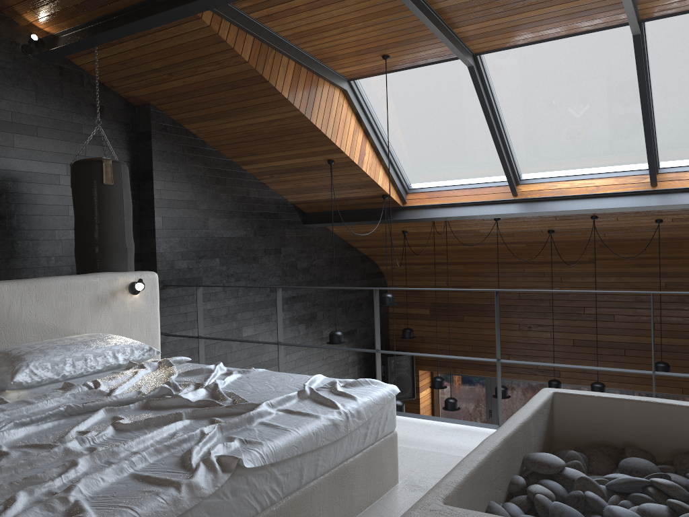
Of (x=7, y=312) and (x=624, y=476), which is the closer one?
(x=624, y=476)

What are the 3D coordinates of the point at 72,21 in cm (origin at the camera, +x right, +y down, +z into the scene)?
(-209, -181, 459)

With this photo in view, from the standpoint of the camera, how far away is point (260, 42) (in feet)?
15.9

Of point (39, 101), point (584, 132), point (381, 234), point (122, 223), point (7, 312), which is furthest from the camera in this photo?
point (381, 234)

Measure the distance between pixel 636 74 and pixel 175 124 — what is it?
166 inches

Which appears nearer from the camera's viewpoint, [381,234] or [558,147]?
[558,147]

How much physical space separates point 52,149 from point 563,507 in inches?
186

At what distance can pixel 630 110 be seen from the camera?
530cm

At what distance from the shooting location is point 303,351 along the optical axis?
7.61 m

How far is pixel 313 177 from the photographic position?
6608 mm

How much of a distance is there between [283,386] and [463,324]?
21.8ft

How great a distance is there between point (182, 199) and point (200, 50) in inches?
67.2

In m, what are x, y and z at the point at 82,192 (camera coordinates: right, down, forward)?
(-1.95, -0.48, 4.43)

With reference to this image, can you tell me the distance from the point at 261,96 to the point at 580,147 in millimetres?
3096

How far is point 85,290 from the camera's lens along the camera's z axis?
138 inches

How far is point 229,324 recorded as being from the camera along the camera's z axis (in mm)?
6470

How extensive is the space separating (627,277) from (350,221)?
3.63 meters

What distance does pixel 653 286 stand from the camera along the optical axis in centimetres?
755

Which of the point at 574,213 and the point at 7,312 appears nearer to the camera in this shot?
the point at 7,312

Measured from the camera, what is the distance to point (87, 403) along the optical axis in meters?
2.40

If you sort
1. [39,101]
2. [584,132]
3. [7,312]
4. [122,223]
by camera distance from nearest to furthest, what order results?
[7,312]
[122,223]
[39,101]
[584,132]

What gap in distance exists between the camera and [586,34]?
16.0 ft

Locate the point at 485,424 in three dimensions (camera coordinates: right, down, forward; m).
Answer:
(0.95, 1.13, 4.02)
